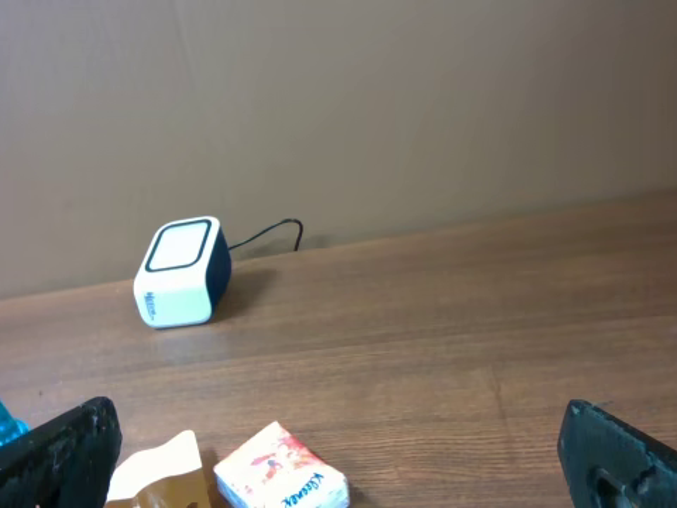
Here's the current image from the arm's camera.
Query: If the fingers spread to 5.3 cm, is the white barcode scanner @ (182, 277) too wide for them?
Result: yes
Query: Assuming the camera doesn't move, which way should the white barcode scanner @ (182, 277) be pushed sideways so it sits in the horizontal centre of the image?
Result: right
